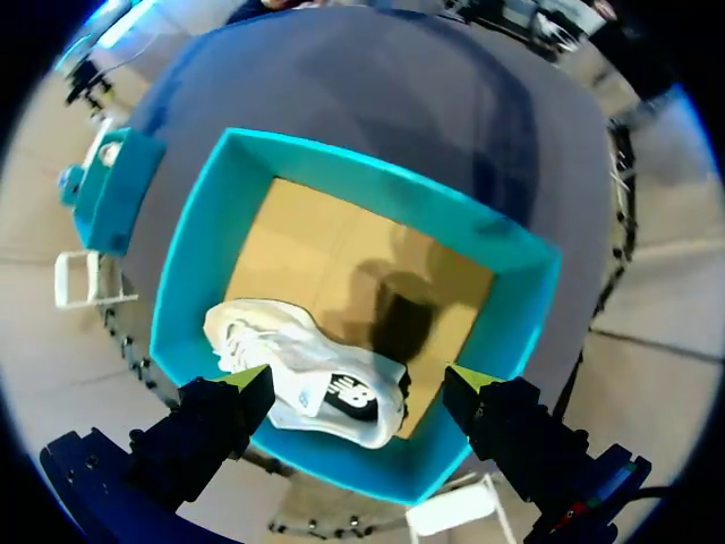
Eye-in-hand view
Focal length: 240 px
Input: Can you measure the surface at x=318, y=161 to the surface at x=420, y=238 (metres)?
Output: 0.166 metres.
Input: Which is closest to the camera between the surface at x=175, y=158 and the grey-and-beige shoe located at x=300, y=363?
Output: The grey-and-beige shoe located at x=300, y=363.
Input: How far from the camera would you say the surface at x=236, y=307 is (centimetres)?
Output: 28.0 centimetres.
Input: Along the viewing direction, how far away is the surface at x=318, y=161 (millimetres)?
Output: 217 millimetres.
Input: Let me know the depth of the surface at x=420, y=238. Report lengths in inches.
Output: 12.2 inches.
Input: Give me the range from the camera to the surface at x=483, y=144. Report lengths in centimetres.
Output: 30.3 centimetres.
